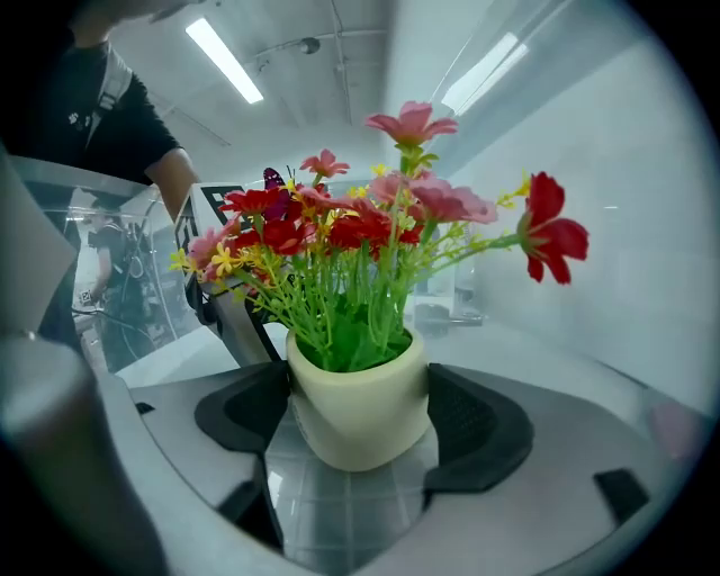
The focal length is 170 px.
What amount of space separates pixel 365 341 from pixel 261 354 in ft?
0.297

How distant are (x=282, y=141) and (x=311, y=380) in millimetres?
3679

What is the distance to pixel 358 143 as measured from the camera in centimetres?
235.6

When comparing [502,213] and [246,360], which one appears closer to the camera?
[246,360]

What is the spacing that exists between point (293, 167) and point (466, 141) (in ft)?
9.121

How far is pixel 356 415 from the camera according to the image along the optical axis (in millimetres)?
65

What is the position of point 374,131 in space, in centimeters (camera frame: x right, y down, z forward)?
(30.8, -257.7, 229.0)

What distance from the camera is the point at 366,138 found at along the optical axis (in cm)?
233.2

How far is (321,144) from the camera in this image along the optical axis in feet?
7.797

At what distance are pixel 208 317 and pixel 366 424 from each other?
0.155 metres

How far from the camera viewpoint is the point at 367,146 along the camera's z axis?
236.6cm

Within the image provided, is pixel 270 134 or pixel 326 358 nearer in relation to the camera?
pixel 326 358

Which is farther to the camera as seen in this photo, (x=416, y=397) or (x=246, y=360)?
(x=246, y=360)

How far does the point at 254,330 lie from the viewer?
0.125m

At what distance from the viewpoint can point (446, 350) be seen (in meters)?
0.229

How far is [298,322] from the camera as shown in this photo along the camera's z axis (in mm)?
90

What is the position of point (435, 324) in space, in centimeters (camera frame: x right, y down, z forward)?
(14.3, 7.3, 28.3)

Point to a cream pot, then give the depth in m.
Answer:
[363,433], 0.066 m
